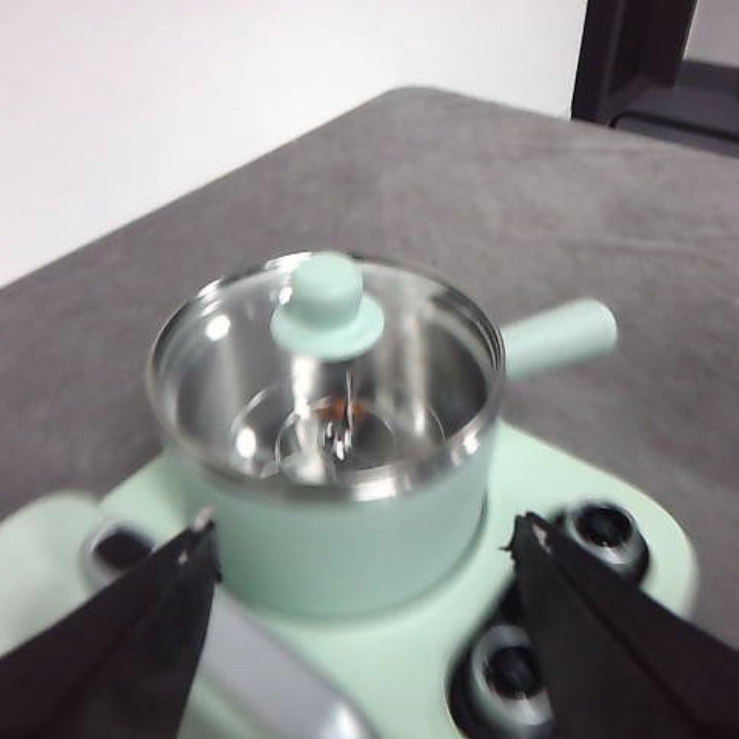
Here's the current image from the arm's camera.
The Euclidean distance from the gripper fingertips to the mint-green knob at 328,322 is 17.5 cm.
